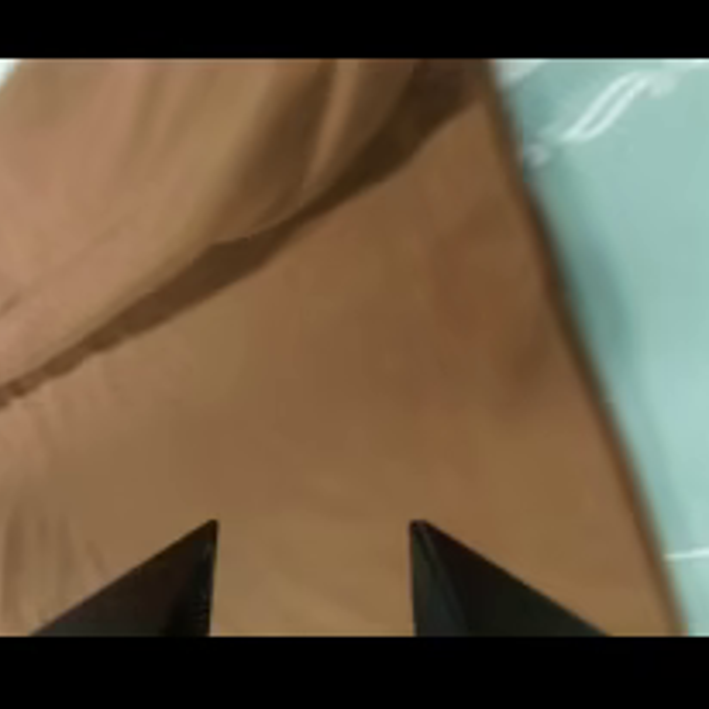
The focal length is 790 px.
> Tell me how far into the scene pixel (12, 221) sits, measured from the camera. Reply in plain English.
About 43.8 centimetres.
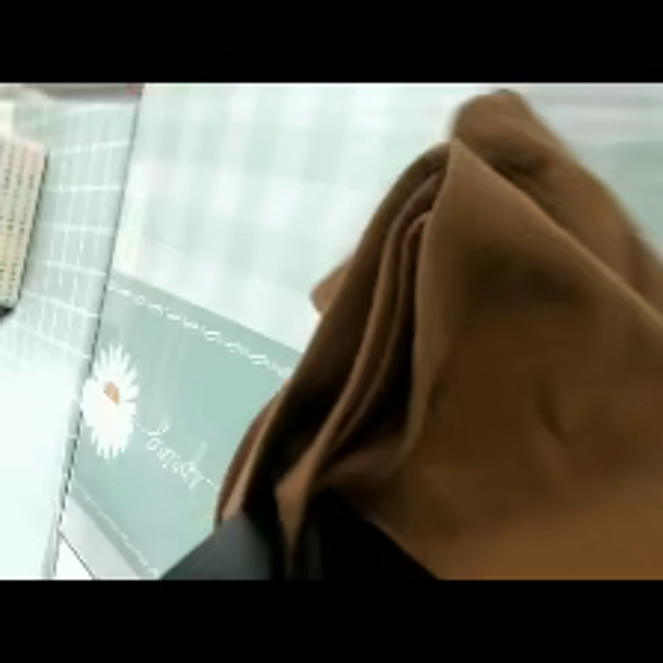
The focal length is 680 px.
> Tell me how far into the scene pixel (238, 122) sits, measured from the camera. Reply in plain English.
About 57.4 centimetres.
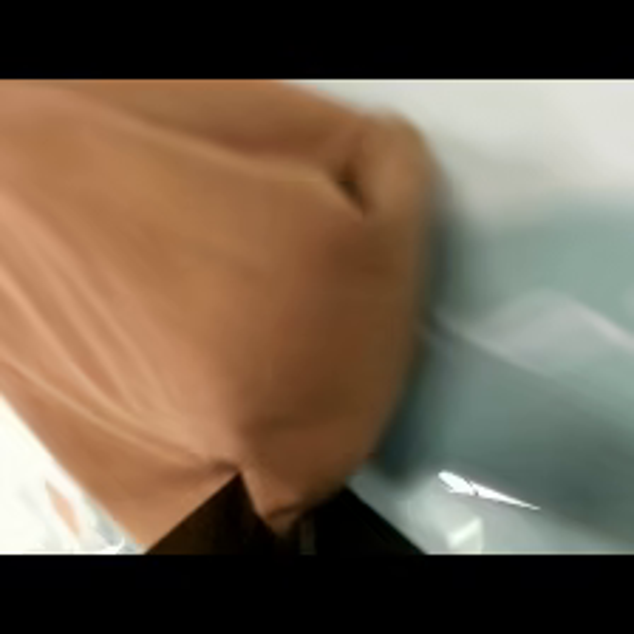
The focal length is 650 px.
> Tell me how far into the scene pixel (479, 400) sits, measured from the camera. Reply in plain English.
About 13.4 centimetres.
